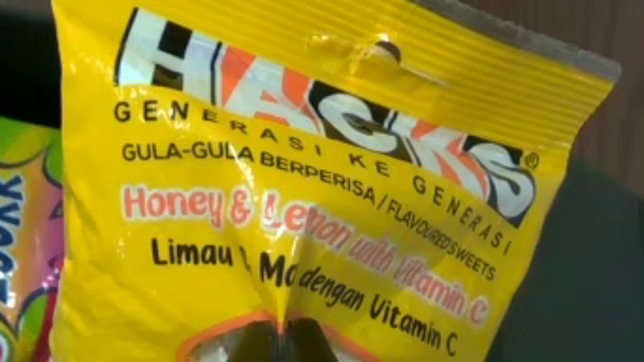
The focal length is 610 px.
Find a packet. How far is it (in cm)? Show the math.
Position in the image: (321, 125)
Edge pixels: (68, 180), (486, 348)
Apparent size = sqrt((486 - 68)**2 + (348 - 180)**2) = 450 px
Real size ~ 8.3 cm
Distance = focal length * real size / apparent size = 610 * 8.3 / 450 = 11.3 cm
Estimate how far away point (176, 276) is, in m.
0.104
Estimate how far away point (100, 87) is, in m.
0.108
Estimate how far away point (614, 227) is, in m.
0.295
